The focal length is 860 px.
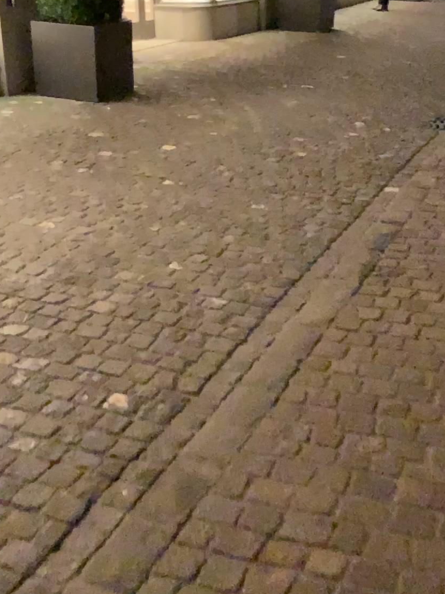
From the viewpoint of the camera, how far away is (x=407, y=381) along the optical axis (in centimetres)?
272

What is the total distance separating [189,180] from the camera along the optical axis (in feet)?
15.9

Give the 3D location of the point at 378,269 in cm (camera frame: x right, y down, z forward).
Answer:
(66, -12, 364)

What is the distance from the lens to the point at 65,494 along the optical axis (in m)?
2.21

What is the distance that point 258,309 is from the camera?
129 inches

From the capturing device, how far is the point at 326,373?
279cm

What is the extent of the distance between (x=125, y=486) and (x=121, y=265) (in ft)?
5.16

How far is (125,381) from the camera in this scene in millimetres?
2754

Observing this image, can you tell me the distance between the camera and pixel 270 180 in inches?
193

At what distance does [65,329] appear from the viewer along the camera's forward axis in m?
3.09

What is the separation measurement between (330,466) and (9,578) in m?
0.87

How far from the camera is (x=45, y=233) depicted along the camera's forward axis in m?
4.01

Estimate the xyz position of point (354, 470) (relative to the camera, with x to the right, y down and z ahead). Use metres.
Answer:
(0.35, 0.46, 2.28)

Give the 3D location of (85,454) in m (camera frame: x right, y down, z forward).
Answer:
(-0.38, 0.44, 2.38)
